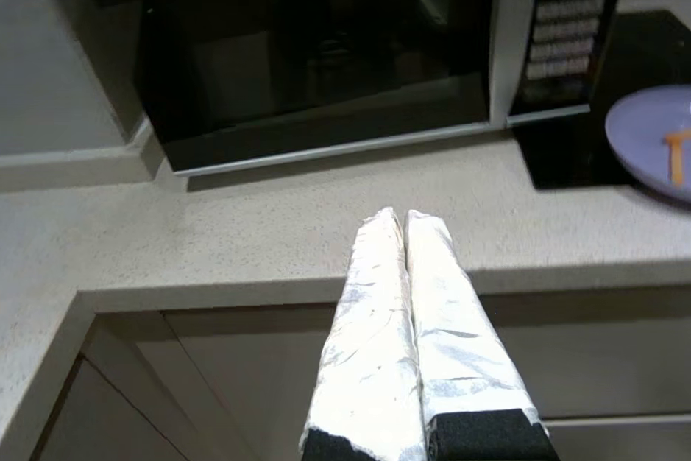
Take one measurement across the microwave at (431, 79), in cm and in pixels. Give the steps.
Real size ≈ 47.7 cm
Opposite edges: (134, 79), (594, 79)
Size in the image = 594 − 134 = 460 px
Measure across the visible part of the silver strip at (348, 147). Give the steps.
Real size ≈ 35.3 cm
Opposite edges: (175, 175), (492, 125)
Size in the image = √((492 − 175)² + (175 − 125)²) = 321 px
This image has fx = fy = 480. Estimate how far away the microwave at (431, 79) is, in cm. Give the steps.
Depth = focal length × real size ÷ size in the image = 480 × 47.7 ÷ 460 = 49.8 cm
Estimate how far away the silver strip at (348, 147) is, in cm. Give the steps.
Depth = focal length × real size ÷ size in the image = 480 × 35.3 ÷ 321 = 52.8 cm
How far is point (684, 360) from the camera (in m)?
0.56
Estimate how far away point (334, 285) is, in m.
0.46
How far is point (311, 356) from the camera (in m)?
0.57
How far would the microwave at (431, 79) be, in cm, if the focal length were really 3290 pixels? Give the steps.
Depth = focal length × real size ÷ size in the image = 3290 × 47.7 ÷ 460 = 341.2 cm
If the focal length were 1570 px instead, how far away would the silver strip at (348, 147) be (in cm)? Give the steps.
Depth = focal length × real size ÷ size in the image = 1570 × 35.3 ÷ 321 = 172.7 cm
